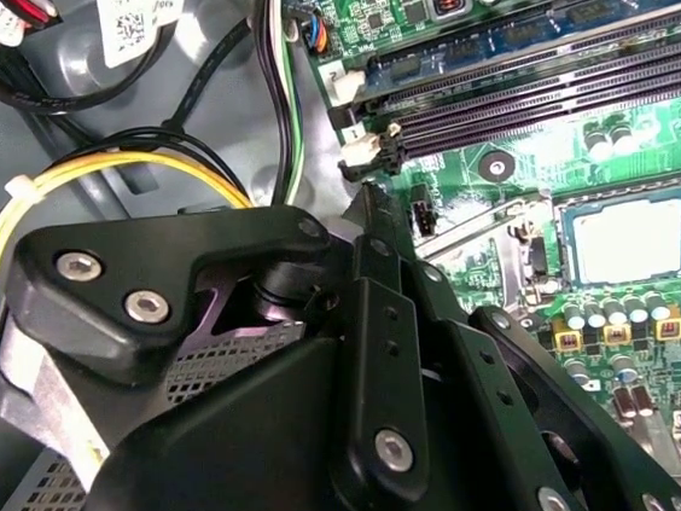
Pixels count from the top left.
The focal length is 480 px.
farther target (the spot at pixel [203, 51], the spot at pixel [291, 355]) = spot at pixel [203, 51]
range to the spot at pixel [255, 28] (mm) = 141
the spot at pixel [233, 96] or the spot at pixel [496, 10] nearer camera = spot at pixel [496, 10]
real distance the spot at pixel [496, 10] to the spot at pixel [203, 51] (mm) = 98
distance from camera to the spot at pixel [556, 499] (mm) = 69
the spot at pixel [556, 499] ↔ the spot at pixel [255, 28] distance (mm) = 138
